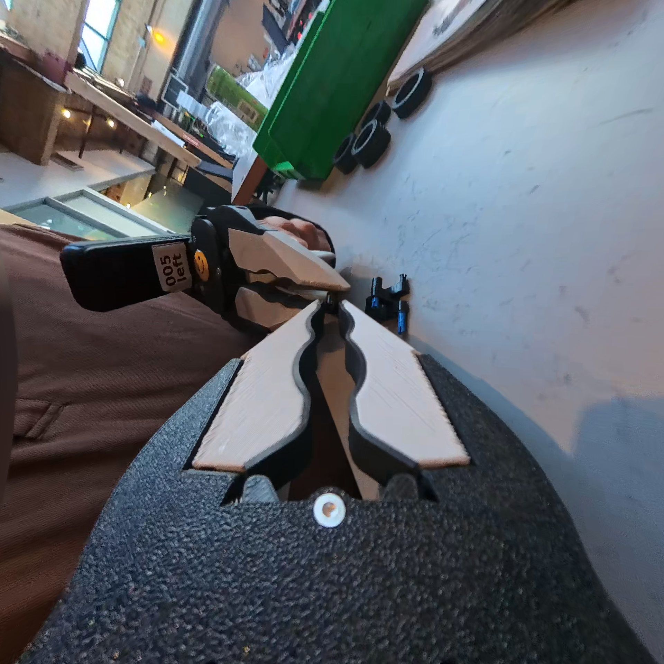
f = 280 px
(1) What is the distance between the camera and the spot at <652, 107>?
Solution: roughly 4.8 in
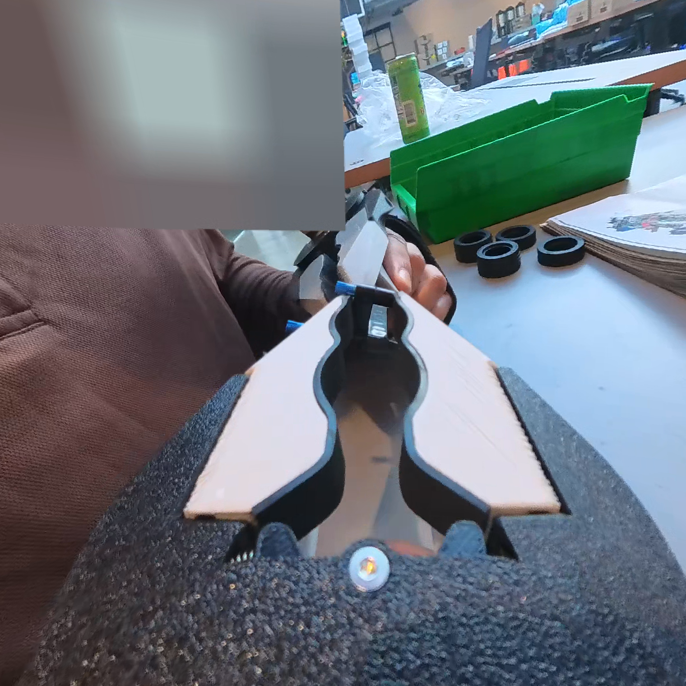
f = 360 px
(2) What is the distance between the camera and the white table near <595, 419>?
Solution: roughly 8.0 in
